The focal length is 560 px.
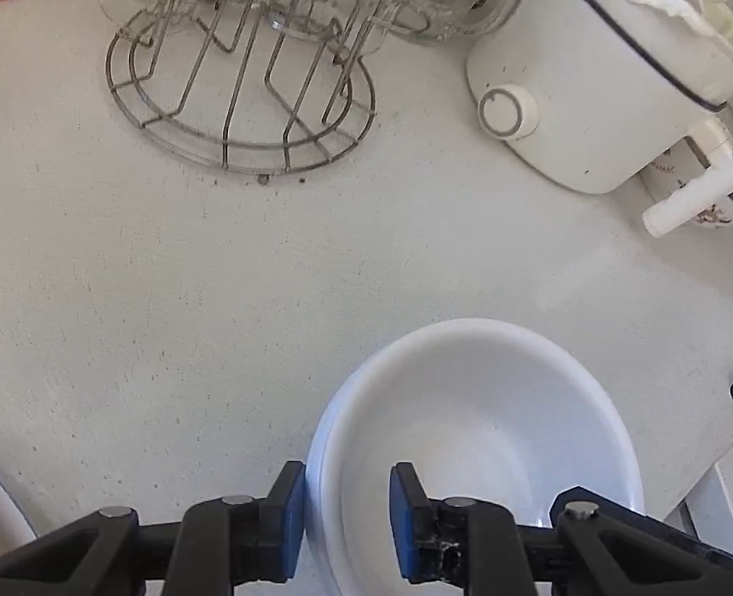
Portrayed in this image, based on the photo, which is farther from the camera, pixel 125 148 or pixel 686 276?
pixel 686 276

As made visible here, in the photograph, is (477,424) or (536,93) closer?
(477,424)

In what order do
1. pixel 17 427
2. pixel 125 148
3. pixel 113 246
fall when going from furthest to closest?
pixel 125 148 → pixel 113 246 → pixel 17 427

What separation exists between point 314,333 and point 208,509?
171mm

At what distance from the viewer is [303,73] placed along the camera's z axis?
0.337 m

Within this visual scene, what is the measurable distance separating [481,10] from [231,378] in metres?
0.324

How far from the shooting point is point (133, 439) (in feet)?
0.680

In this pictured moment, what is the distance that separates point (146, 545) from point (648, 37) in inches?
13.60

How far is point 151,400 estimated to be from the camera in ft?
0.713

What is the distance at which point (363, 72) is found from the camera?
0.360 meters

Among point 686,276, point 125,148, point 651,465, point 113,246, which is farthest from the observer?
point 686,276

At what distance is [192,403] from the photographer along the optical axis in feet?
0.736

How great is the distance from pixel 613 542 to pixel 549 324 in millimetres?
258

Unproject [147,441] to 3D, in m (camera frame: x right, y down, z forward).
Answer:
(-0.090, 0.057, 0.209)

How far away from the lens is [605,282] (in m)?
0.377

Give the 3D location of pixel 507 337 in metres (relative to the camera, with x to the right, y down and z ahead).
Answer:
(0.046, 0.012, 0.176)

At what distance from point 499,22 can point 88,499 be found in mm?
383

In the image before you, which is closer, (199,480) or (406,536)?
(406,536)

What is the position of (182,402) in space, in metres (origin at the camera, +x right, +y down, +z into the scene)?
(-0.077, 0.043, 0.223)

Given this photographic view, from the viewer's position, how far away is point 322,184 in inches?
12.00

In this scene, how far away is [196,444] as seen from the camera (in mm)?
217

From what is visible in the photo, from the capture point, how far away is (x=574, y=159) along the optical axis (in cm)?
37.0

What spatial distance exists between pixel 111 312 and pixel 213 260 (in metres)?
0.056
